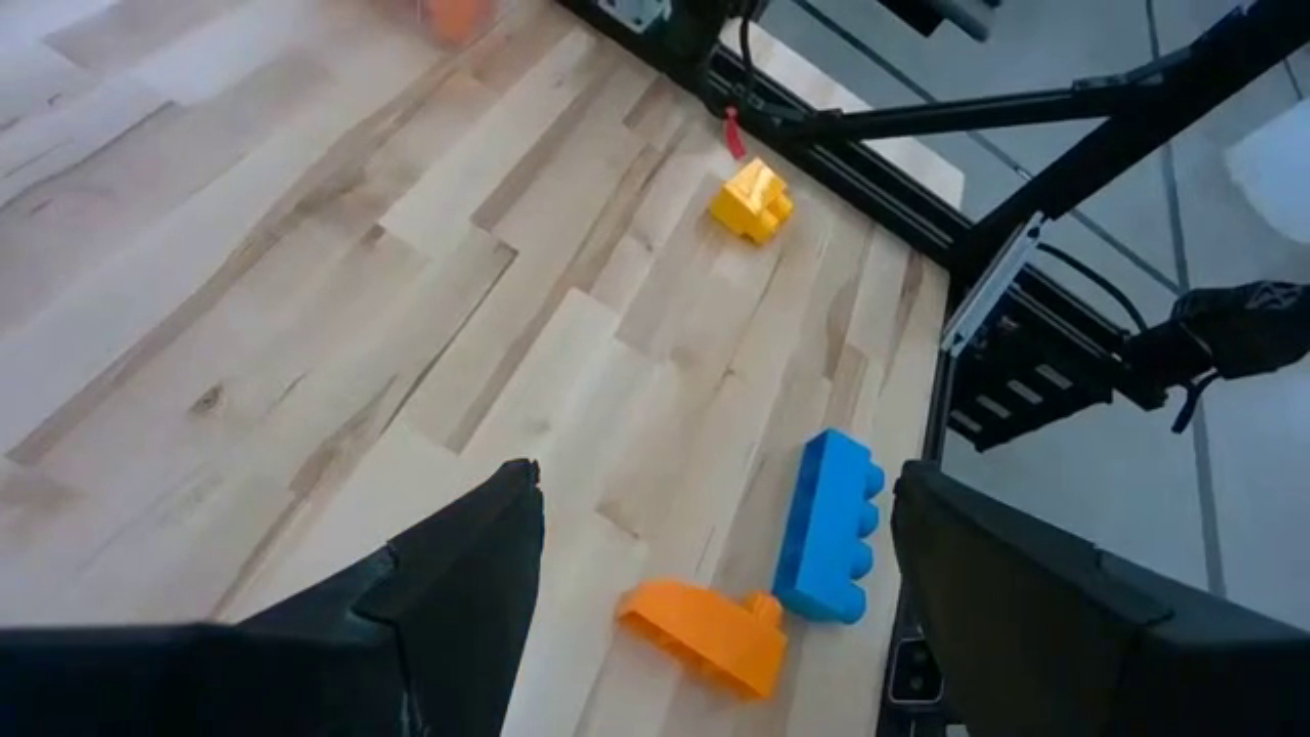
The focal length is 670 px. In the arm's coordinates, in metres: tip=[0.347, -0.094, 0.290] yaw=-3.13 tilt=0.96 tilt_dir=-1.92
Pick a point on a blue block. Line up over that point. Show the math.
Blue block: pixel (825, 559)
Going straight down, the gripper lands at: (429, 673)
Error right in the picture ≈ 0.234 m
Error up in the picture ≈ 0.075 m
Picture right, in the arm's axes = (cos(yaw), sin(yaw)) = (cos(-3.13), sin(-3.13)) = (-1.000, -0.012)
Picture up, in the arm's axes = (-sin(yaw), cos(yaw)) = (0.012, -1.000)
Move = error right × picture right + error up × picture up = 0.234 × (-1.000, -0.012) + 0.075 × (0.012, -1.000) = (-0.233, -0.078) m
Target = tip + move = (0.347, -0.094) + (-0.233, -0.078) = (0.114, -0.172) m
Length of the move = √((-0.233)² + (-0.078)²) = 0.246 m
Lined up before moving (within 0.02 m)? 0.246 ≥ 0.02, so no
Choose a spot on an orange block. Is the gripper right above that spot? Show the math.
Orange block: pixel (721, 635)
Going straight down, the gripper lands at: (429, 673)
Error right in the picture ≈ 0.152 m
Error up in the picture ≈ 0.023 m
Picture right, in the arm's axes = (cos(yaw), sin(yaw)) = (cos(-3.13), sin(-3.13)) = (-1.000, -0.012)
Picture up, in the arm's axes = (-sin(yaw), cos(yaw)) = (0.012, -1.000)
Move = error right × picture right + error up × picture up = 0.152 × (-1.000, -0.012) + 0.023 × (0.012, -1.000) = (-0.152, -0.025) m
Target = tip + move = (0.347, -0.094) + (-0.152, -0.025) = (0.195, -0.119) m
Length of the move = √((-0.152)² + (-0.025)²) = 0.154 m
Lined up (within 0.02 m)? 0.154 ≥ 0.02, so no
